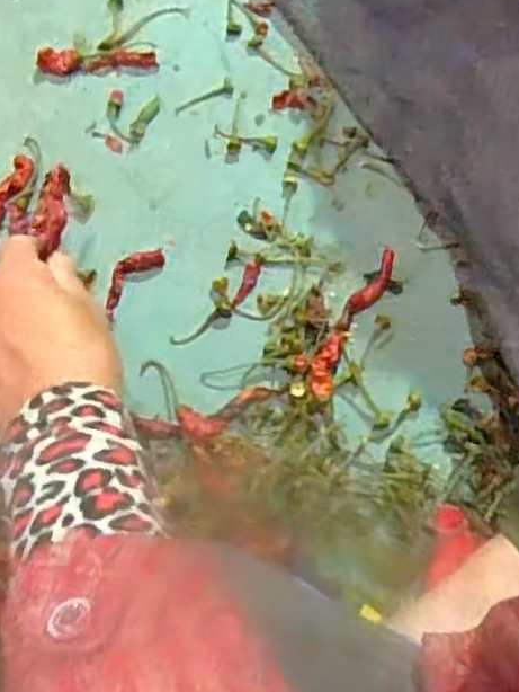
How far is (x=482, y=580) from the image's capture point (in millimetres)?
395

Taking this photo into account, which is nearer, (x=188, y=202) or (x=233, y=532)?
(x=233, y=532)

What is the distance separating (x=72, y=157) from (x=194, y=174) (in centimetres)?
7.8

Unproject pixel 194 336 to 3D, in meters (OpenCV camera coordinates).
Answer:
(-0.039, -0.006, 0.469)

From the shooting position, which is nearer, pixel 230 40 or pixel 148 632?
pixel 148 632

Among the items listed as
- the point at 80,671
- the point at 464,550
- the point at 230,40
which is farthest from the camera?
the point at 230,40

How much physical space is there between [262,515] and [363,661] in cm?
10.1

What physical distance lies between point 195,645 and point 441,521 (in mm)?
220

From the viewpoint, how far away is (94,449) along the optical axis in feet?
0.966

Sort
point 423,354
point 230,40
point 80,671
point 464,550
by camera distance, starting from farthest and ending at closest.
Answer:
point 230,40 > point 423,354 > point 464,550 > point 80,671

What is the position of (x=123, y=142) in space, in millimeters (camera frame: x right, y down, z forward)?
(-87, -130, 505)

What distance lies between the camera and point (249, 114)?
0.520 metres

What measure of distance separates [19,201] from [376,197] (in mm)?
221

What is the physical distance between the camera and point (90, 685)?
23.0cm

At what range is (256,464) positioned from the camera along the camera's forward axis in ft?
1.453

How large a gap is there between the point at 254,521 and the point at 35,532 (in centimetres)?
17.3

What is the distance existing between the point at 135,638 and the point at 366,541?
0.216 m

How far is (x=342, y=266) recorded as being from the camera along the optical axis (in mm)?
491

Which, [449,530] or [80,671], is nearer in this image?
[80,671]

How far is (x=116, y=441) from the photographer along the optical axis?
0.990 feet

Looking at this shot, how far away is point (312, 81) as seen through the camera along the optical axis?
20.72 inches

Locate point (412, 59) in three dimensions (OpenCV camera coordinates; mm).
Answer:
(93, -175, 486)

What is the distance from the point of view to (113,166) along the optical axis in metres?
0.499
